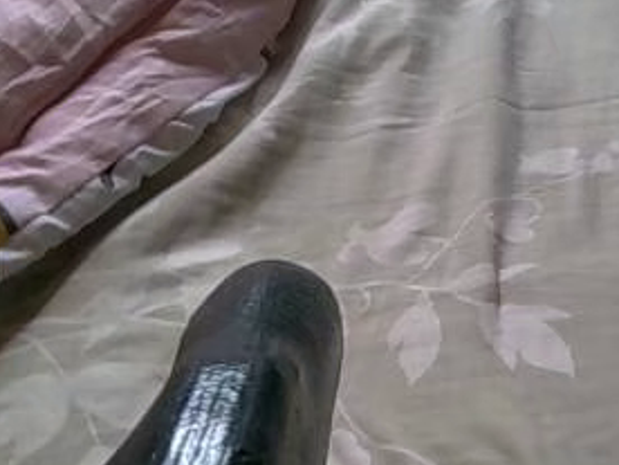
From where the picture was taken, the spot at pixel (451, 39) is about 0.452 m away.
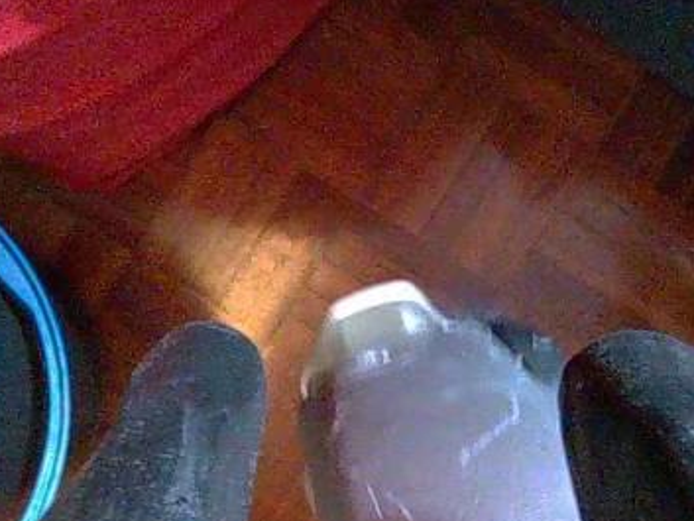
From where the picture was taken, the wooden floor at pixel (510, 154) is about 0.602 m away.
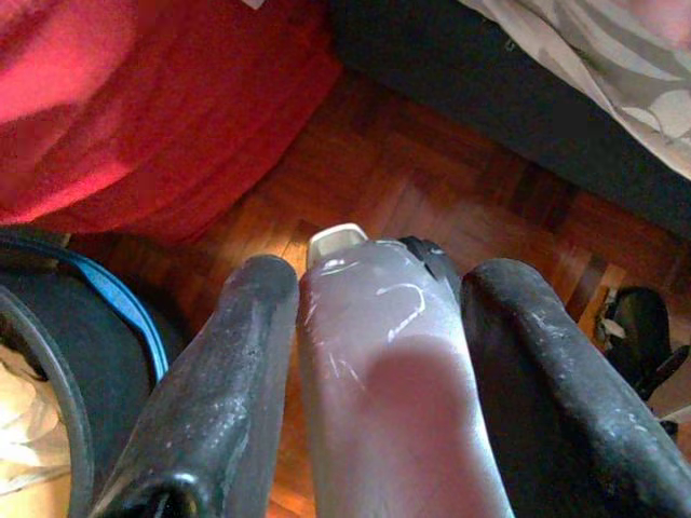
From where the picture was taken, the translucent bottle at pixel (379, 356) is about 0.117 m away.
